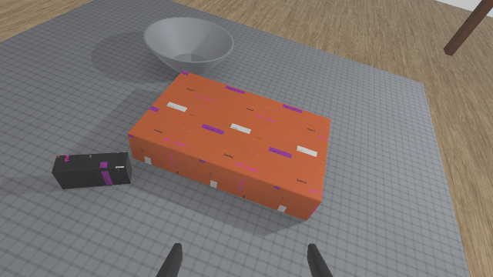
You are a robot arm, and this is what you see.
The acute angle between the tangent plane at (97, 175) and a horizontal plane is 90°.
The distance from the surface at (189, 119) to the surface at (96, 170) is 96 mm.
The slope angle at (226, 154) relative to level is 0°.
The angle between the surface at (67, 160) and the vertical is 90°.
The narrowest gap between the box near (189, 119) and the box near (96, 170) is 12 mm.
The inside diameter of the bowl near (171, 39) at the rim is 118 mm.
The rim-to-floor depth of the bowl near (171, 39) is 42 mm.
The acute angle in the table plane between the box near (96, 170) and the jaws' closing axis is 12°.
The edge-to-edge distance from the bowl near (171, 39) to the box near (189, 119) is 11 mm.
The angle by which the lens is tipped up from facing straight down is 43°.
